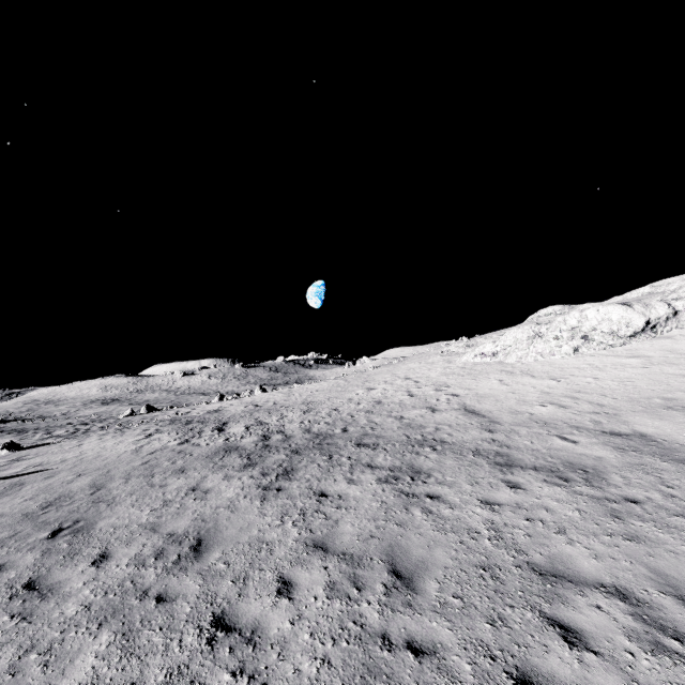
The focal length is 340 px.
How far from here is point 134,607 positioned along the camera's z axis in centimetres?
549

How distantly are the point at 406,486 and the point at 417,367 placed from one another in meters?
22.0

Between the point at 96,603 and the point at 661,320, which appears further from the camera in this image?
the point at 661,320

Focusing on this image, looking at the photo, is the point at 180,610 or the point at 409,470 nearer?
the point at 180,610

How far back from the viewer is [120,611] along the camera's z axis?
5418mm

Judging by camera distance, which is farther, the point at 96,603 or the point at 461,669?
the point at 96,603

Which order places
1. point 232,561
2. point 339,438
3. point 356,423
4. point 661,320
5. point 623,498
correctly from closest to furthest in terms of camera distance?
point 232,561
point 623,498
point 339,438
point 356,423
point 661,320

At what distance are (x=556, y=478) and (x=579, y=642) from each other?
4672 millimetres

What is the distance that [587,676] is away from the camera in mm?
3934

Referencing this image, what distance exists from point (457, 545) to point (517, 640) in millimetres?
2026

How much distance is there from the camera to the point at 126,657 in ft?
15.1

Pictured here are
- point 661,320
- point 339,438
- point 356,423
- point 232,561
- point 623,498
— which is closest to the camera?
point 232,561

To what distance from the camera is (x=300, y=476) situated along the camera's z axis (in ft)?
34.0

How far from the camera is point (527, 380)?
18.5 metres

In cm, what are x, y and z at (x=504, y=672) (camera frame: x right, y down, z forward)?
(192, 390, 405)

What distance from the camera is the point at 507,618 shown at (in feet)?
15.7

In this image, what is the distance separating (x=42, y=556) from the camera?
23.8 feet

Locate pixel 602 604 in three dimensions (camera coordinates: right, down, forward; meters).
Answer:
(3.72, 3.75, 4.91)

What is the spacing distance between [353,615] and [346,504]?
3329mm

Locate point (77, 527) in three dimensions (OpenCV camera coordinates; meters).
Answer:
(-6.56, 4.57, 8.48)

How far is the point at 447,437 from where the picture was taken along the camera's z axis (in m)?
12.4

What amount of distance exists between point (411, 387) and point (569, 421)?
456 inches

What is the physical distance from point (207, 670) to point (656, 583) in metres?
6.48
